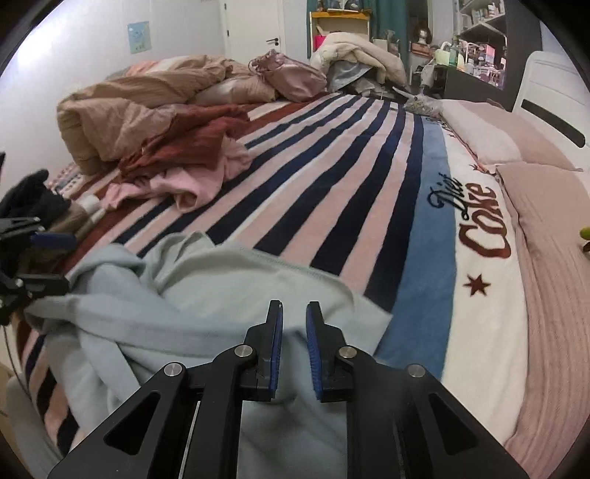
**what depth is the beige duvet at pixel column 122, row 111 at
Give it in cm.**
39.5cm

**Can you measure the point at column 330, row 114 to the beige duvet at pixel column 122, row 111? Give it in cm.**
62.8cm

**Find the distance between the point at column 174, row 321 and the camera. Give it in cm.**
12.7cm

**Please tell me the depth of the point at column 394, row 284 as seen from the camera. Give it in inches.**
8.4in

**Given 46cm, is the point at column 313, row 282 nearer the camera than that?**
yes

